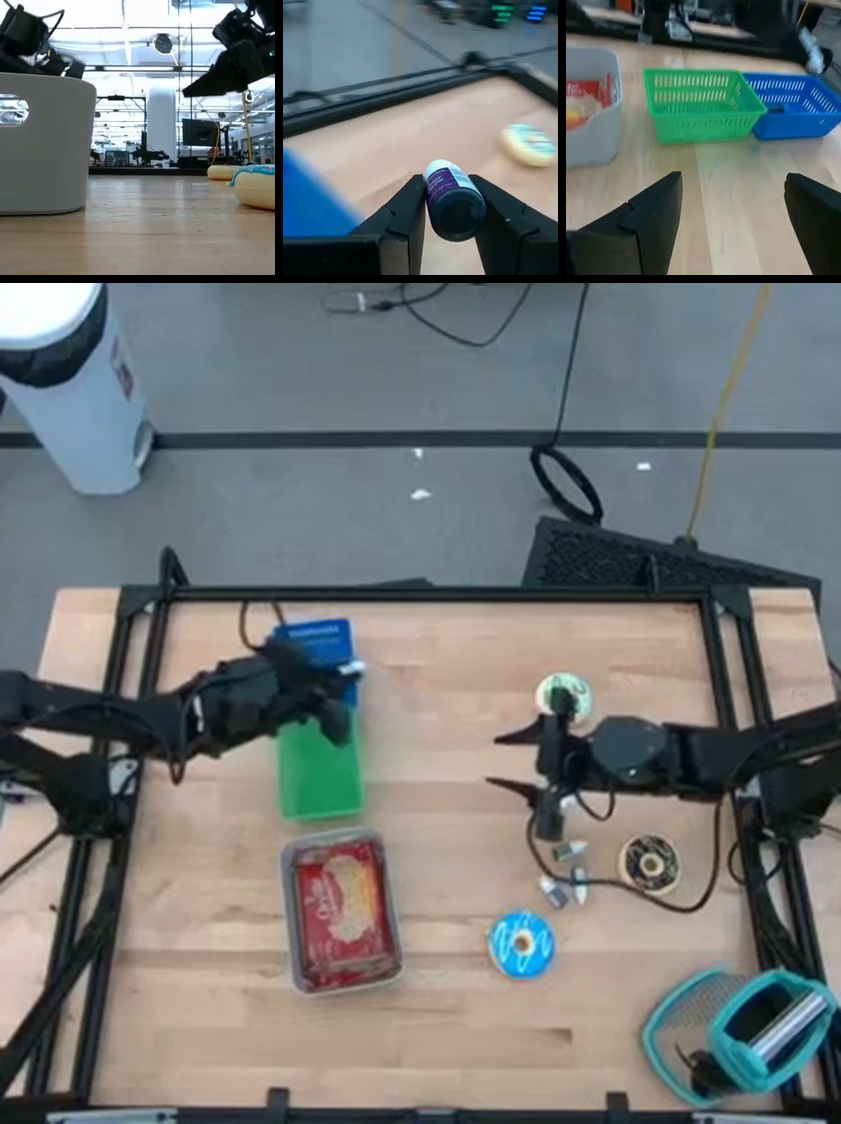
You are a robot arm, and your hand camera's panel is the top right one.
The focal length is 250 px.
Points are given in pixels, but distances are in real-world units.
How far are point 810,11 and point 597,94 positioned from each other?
253.5 centimetres

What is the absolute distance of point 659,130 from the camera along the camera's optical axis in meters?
0.30

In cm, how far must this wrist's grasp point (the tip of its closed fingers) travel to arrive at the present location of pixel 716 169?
20.2

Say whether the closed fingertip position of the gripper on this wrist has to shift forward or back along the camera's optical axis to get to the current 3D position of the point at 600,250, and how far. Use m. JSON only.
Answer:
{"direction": "back", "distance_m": 0.066}

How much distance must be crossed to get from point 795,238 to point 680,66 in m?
0.37

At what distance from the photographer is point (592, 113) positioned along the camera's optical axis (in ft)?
0.93

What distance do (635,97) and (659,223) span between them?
34.4 cm

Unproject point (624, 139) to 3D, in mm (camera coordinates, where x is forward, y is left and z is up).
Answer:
(320, 102, -3)

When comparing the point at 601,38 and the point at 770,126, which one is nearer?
the point at 770,126

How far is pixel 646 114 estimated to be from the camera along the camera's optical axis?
36.5 cm

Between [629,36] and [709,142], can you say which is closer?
[709,142]

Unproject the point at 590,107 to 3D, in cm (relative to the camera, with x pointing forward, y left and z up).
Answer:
(29.0, 13.2, 3.5)

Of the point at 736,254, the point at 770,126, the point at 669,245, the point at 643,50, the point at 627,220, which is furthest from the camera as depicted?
the point at 643,50

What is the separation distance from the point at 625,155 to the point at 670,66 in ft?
0.82

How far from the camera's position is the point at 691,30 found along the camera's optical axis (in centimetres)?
57.1

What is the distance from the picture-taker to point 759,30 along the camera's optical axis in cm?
26.4

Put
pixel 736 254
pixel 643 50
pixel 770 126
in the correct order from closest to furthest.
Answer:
pixel 736 254 → pixel 770 126 → pixel 643 50

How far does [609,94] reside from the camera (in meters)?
0.30

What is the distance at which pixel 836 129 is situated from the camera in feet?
1.40

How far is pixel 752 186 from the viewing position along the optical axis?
11.77 inches

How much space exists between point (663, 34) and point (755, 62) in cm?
22.1

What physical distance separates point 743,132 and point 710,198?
11.3 cm

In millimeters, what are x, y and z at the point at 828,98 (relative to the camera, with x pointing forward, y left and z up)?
(405, -209, 66)

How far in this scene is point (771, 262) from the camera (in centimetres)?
23.3

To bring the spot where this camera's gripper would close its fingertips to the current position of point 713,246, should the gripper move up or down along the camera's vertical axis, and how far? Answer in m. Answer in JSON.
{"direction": "down", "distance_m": 0.086}

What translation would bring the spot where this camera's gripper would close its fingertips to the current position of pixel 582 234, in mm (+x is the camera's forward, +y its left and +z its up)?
(-70, 32, 4)

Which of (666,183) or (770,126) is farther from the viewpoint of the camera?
(770,126)
